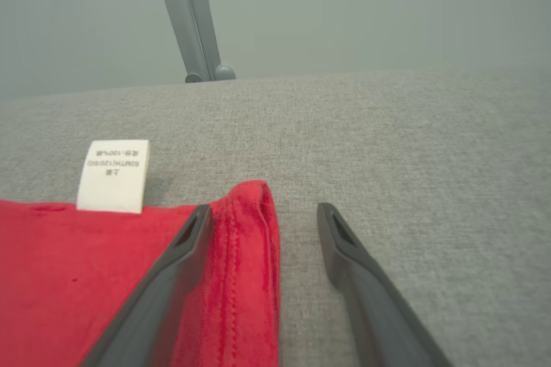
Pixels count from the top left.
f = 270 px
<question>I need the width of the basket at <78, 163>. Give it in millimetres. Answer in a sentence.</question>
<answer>I can't spot any basket.</answer>
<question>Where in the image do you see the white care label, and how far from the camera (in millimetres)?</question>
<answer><113, 175>, 113 millimetres</answer>
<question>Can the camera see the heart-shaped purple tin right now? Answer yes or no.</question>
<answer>No.</answer>
